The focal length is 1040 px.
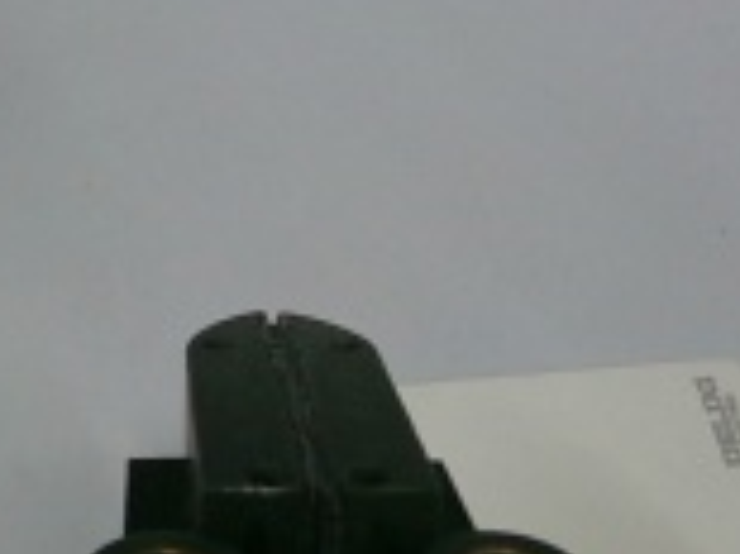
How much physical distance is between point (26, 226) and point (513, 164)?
0.10m

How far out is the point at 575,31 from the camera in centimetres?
25.0

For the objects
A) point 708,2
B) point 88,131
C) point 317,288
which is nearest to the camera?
point 317,288

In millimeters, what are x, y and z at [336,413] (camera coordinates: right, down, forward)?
(-3, 11, 85)

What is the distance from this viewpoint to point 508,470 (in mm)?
156

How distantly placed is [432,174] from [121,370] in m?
0.08

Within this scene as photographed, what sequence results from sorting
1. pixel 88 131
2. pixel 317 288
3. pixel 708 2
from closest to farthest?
pixel 317 288 < pixel 88 131 < pixel 708 2

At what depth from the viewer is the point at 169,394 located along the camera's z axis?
7.35 inches

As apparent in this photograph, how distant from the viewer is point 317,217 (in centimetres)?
21.3

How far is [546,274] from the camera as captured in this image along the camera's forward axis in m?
0.21

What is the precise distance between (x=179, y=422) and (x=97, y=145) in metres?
0.07

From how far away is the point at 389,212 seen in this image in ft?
0.71

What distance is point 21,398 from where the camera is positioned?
18.3 centimetres

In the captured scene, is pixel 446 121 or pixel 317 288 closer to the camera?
pixel 317 288

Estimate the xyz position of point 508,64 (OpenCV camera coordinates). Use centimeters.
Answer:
(2.9, -4.7, 24.3)

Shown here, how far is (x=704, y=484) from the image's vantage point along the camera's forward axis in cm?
15.7

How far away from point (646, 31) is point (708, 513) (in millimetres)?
131

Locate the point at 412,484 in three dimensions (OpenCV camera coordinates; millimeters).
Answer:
(3, 15, 76)

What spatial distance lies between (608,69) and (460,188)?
0.05 m

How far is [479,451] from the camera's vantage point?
15.8 cm

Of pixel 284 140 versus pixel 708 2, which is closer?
pixel 284 140

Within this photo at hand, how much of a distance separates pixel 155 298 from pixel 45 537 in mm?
52
